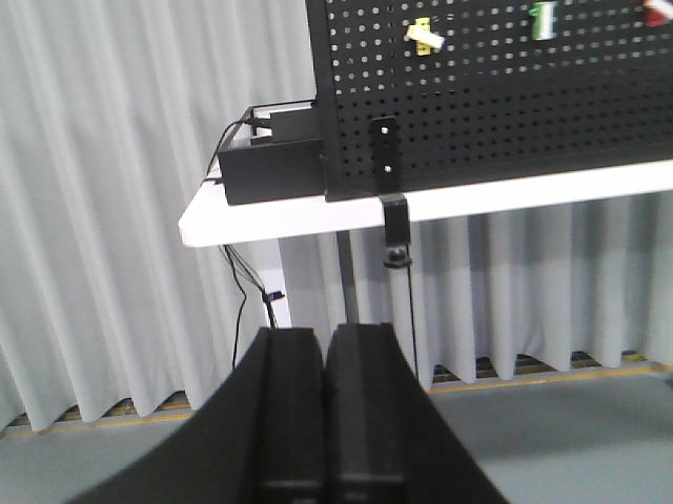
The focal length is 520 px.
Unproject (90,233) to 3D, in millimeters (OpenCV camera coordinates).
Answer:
(-621, 11, 1389)

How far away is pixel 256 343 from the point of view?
0.358ft

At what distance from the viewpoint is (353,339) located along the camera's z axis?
10.8 centimetres

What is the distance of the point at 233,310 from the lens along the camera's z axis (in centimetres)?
150.7

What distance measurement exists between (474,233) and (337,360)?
1396 mm

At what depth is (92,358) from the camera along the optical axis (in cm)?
155.9

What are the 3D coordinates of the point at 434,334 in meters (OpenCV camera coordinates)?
(0.329, 0.313, 1.549)

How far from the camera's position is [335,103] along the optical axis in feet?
1.938

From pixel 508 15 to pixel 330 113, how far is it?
0.716 ft

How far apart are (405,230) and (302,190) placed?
0.467 feet

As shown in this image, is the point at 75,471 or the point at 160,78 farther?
the point at 75,471

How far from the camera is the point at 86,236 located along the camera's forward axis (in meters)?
1.395

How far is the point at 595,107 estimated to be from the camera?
603mm

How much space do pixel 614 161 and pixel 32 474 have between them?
5.239 ft

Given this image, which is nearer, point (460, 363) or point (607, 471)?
point (607, 471)

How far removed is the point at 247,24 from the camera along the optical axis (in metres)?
1.249

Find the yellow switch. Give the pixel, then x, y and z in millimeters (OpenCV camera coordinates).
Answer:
[425,35], at (107, -207, 553)

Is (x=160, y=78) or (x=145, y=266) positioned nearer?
(x=160, y=78)
